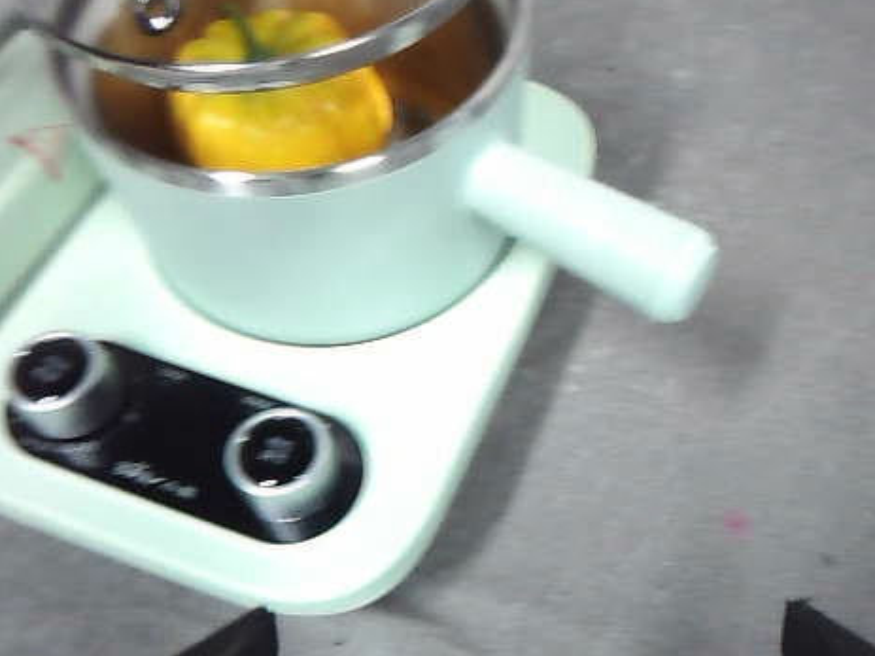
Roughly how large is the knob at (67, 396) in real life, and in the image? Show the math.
True size: about 3.7 cm
Edges: (67, 333), (67, 439)
Size in pixels = 439 - 333 = 106 px
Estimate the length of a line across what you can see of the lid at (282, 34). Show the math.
True size: about 11.8 cm
Edges: (42, 34), (426, 34)
Size in pixels = 426 - 42 = 384 px
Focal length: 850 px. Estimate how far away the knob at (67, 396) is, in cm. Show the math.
Distance from the camera = focal length * true size / size in pixels = 850 * 3.7 / 106 = 29.7 cm
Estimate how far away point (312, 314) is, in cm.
30.6
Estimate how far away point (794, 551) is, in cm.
34.3
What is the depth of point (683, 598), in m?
0.333
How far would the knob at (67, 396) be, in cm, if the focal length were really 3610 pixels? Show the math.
Distance from the camera = focal length * true size / size in pixels = 3610 * 3.7 / 106 = 126.0 cm
